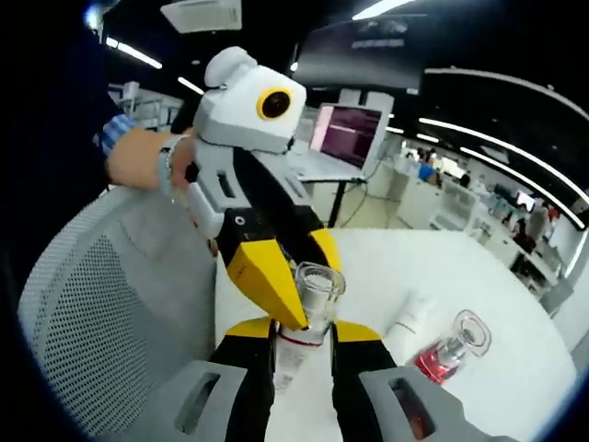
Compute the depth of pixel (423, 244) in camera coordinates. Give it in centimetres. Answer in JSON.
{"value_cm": 58.0}
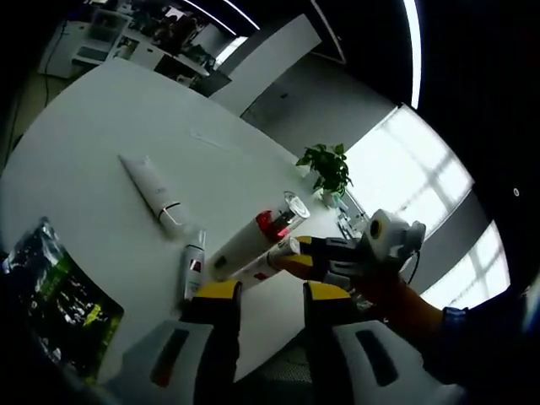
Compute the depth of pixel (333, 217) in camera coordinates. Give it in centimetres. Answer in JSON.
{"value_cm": 119.7}
